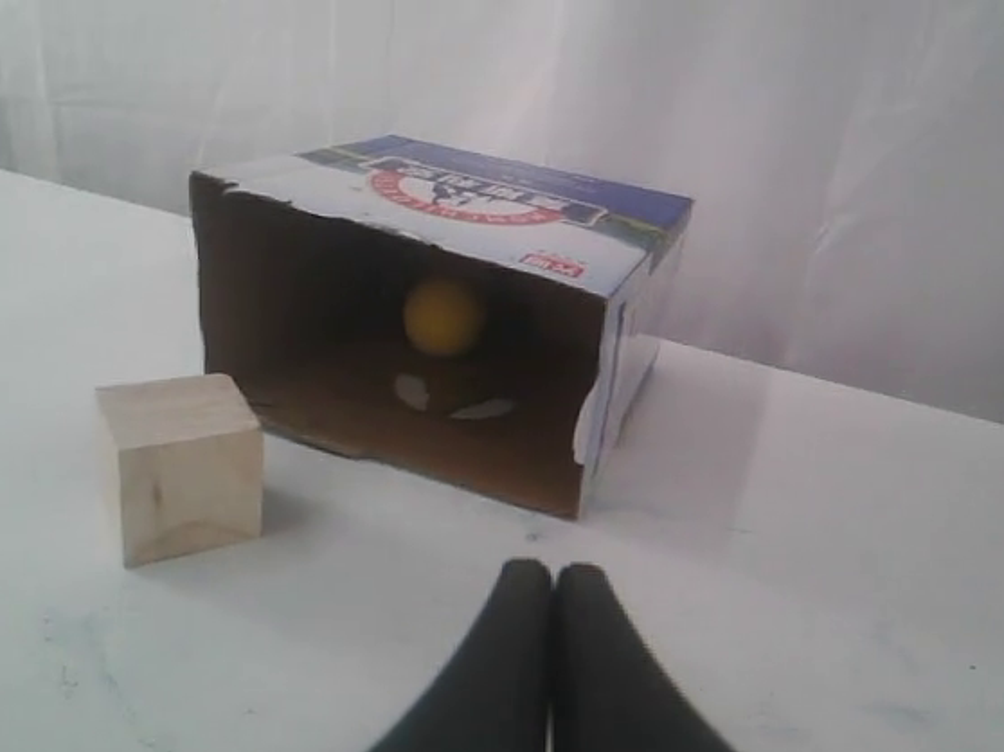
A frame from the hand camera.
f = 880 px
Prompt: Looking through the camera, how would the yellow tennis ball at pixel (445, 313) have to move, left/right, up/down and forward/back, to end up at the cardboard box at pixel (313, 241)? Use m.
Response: left 0.077, up 0.041, back 0.052

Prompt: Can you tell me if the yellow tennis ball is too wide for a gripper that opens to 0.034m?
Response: yes

